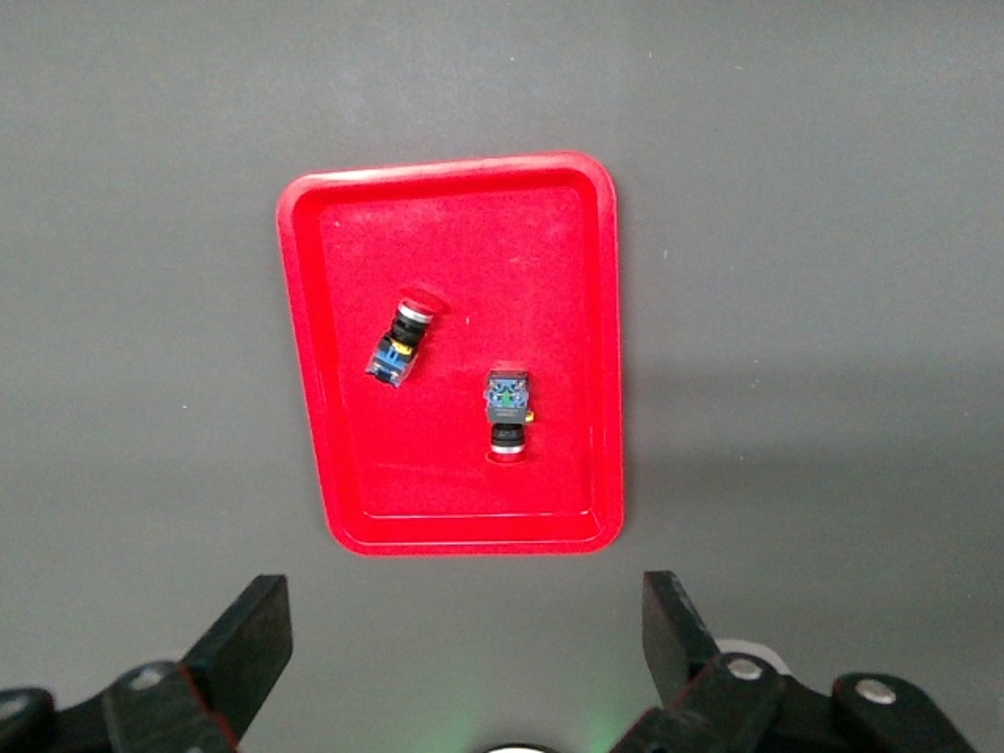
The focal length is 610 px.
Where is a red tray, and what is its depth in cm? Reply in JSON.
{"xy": [504, 239], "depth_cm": 49.2}
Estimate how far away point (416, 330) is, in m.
0.488
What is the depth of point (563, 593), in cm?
57.9
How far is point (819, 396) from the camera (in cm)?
50.4
